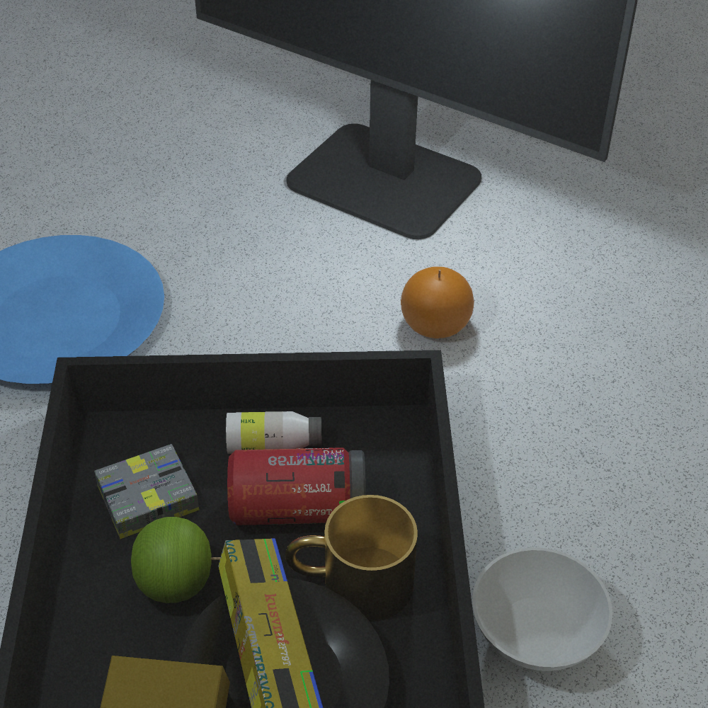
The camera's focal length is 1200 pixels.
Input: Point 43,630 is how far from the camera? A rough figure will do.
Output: about 1.1 metres
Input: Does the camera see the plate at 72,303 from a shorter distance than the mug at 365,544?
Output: no
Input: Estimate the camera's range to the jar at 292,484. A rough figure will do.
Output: about 1.1 metres
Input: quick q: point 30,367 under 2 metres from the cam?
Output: yes
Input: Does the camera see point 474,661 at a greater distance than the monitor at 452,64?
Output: no
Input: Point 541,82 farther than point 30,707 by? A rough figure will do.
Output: about 0.3 metres
